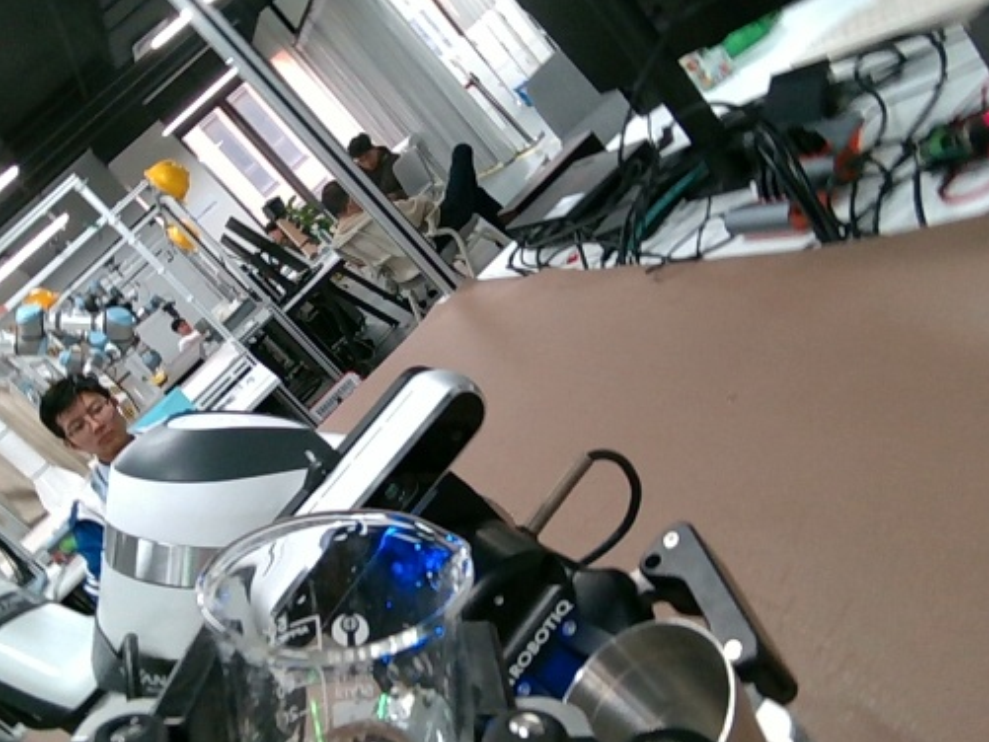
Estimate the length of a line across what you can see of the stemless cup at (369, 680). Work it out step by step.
Real size ~ 4.2 cm
Edge pixels: (226, 680), (462, 680)
Size in the image = 462 - 226 = 236 px
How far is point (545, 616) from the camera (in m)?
0.281
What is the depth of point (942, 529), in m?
0.371
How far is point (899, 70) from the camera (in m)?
0.797
